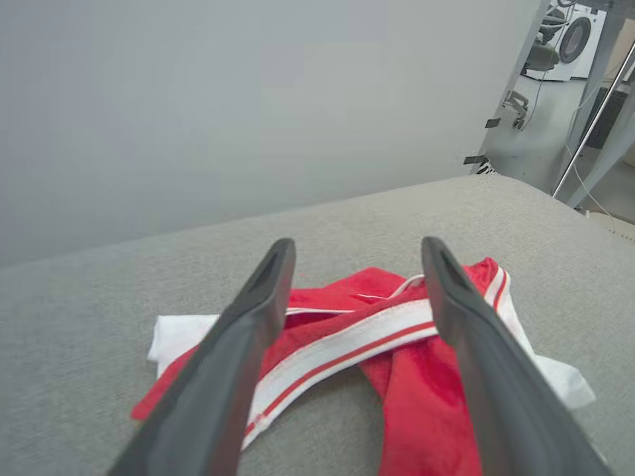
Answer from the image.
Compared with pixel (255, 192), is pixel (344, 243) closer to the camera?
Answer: yes
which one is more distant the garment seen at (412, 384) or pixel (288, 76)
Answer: Pixel (288, 76) is further.
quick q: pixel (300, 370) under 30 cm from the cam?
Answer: yes
